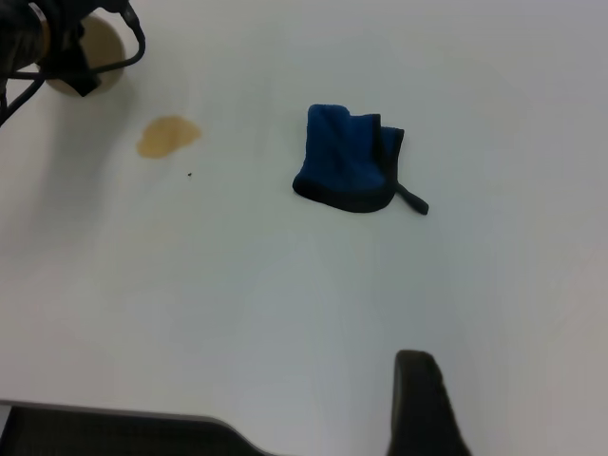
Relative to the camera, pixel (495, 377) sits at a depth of 47.6 centimetres.
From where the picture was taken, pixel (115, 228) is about 56.6 centimetres away.
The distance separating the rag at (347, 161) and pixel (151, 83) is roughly 25.4 centimetres.
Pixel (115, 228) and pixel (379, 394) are 29.5 centimetres apart.
